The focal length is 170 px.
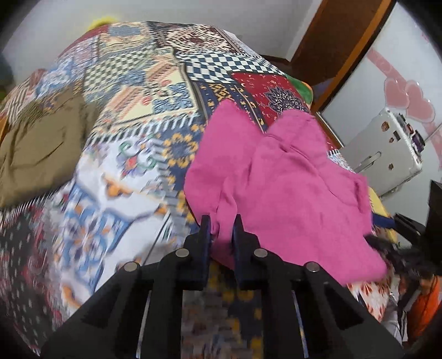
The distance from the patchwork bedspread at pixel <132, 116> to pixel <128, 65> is 25.3 cm.
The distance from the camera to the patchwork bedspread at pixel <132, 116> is 17.7 cm.
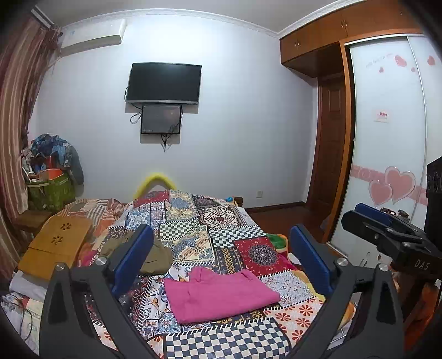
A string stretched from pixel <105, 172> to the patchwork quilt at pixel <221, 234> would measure 147.4 cm.
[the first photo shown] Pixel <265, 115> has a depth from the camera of 23.9 cm.
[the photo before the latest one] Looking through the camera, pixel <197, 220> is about 13.3 cm away.
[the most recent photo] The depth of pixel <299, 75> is 191.5 cm.
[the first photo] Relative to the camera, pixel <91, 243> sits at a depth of 11.3 cm.
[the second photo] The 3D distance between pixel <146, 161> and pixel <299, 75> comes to 230.2 cm.
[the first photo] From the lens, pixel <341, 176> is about 18.8 cm away.
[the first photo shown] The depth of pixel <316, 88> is 134.8 cm.
